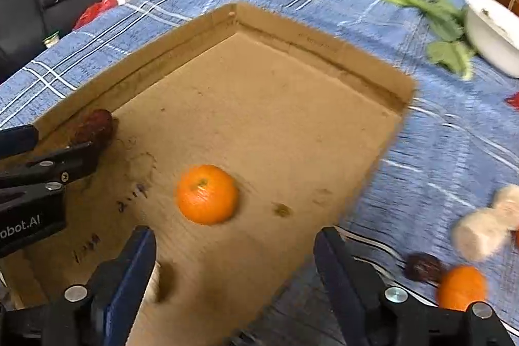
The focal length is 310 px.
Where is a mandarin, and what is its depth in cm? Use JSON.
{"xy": [207, 194], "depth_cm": 17.5}
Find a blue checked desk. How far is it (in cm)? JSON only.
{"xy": [469, 134], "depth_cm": 22.7}
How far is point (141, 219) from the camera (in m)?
0.197
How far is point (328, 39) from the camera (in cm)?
25.5
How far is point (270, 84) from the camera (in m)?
0.273
